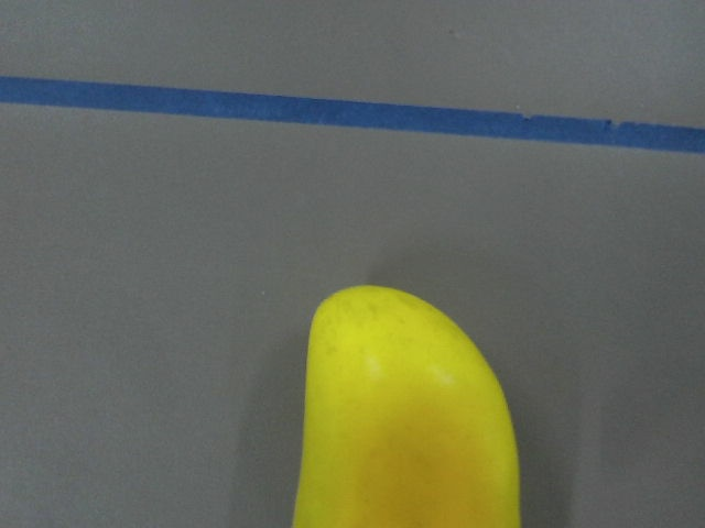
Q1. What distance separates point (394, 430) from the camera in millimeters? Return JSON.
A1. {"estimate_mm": 150}

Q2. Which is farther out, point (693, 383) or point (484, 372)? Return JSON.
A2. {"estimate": "point (693, 383)"}

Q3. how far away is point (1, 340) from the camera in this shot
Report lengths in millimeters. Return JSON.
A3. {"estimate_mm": 197}

